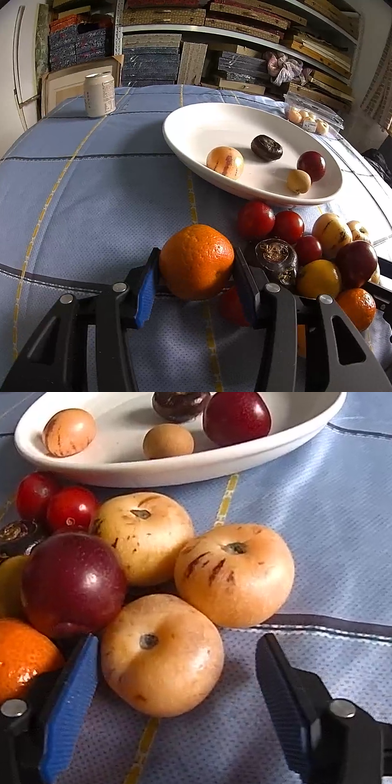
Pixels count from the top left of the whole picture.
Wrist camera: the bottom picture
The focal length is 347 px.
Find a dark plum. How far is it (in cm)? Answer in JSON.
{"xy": [73, 582], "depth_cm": 10.7}
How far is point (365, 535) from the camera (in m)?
0.159
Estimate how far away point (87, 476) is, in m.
0.180
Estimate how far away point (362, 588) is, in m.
0.140
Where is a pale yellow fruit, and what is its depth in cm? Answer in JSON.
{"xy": [162, 655], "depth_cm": 10.6}
